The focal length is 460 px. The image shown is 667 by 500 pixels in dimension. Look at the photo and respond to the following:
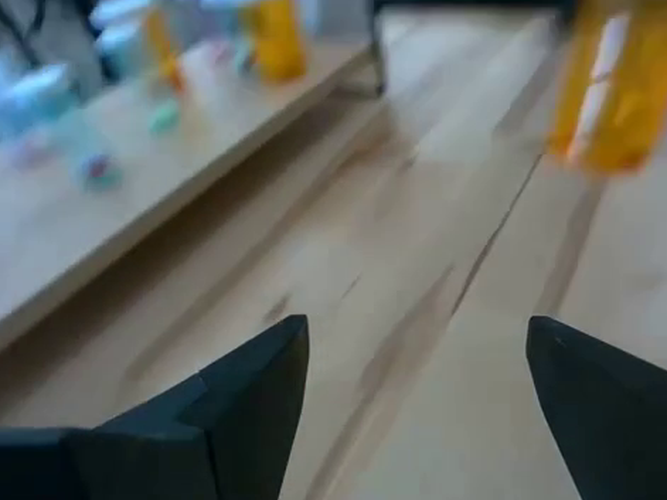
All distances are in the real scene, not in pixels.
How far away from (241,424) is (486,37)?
1.638 feet

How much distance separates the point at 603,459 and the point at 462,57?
439 millimetres

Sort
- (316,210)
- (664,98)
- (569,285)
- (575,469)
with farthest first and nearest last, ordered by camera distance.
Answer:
(316,210), (569,285), (664,98), (575,469)

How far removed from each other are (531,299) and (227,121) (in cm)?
22.6

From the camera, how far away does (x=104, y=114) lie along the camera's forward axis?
0.371 metres

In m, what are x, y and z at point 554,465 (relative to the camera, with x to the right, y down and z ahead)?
(0.079, 0.077, 0.156)

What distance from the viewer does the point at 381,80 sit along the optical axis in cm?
40.1

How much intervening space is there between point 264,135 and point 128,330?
144mm

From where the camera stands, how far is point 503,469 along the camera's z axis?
0.159 m

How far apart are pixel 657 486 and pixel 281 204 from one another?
27.1cm

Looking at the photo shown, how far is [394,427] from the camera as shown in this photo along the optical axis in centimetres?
18.2

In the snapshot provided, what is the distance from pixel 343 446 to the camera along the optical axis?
18.1 centimetres

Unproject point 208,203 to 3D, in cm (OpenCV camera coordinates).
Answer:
(-8.5, -3.2, 32.7)

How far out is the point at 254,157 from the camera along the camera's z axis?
36.4cm

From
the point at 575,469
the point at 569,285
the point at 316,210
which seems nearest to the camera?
the point at 575,469

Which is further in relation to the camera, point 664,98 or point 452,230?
point 452,230

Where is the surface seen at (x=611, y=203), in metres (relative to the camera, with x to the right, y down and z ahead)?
(0.157, -0.027, 0.244)

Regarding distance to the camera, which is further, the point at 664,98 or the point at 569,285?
the point at 569,285

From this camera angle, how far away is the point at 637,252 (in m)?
0.214

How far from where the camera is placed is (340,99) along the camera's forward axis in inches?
16.49

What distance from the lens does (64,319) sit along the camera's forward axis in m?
0.269

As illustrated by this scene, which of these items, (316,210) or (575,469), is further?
(316,210)

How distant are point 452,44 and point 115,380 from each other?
43.3 centimetres
